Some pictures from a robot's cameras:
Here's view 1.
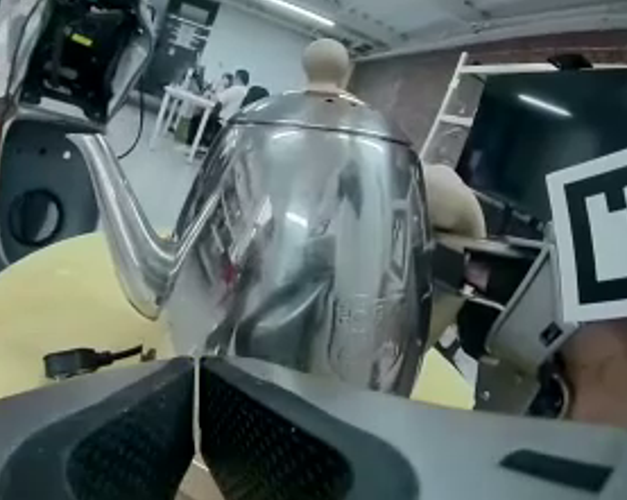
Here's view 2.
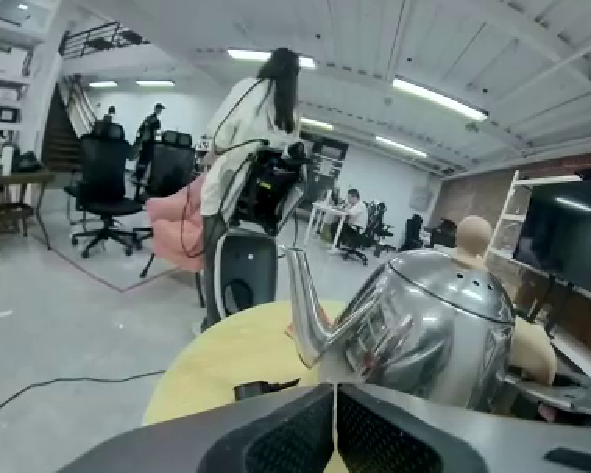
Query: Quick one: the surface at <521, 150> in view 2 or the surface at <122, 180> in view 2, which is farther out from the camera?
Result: The surface at <521, 150> in view 2, it's more distant.
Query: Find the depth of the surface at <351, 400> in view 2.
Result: It's 8 centimetres away.
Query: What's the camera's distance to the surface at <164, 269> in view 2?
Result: It's 196 centimetres away.
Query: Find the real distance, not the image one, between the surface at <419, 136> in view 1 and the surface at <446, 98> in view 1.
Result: It's about 130 centimetres.
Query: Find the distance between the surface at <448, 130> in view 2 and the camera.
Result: 378 centimetres or so.
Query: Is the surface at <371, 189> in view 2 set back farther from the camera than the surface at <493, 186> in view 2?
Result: Yep.
